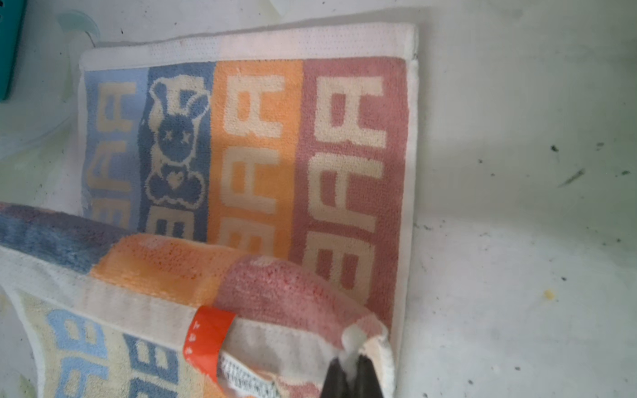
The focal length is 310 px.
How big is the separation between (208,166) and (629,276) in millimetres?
229

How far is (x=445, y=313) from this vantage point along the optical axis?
14.7 centimetres

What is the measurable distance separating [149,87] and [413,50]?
0.606 feet

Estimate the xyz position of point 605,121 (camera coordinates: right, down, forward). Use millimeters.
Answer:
(122, -31, 116)

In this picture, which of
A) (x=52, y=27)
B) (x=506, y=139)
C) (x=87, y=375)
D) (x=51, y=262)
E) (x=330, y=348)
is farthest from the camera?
(x=52, y=27)

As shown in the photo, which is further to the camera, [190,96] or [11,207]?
[190,96]

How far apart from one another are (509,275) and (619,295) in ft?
0.14

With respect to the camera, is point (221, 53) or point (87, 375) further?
point (87, 375)

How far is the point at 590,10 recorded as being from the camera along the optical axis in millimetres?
117

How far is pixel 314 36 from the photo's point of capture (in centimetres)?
17.3

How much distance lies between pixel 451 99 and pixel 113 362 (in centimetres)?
28.3

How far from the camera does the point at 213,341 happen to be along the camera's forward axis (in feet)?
0.36

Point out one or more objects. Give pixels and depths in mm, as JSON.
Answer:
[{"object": "orange tag", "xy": [206, 337], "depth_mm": 111}]

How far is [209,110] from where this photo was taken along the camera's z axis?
20.7 cm

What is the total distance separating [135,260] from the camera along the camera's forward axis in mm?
139

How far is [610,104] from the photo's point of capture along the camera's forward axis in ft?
0.38

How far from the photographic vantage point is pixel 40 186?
29.2 centimetres

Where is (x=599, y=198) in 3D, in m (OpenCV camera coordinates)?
(0.121, 0.000, 0.118)
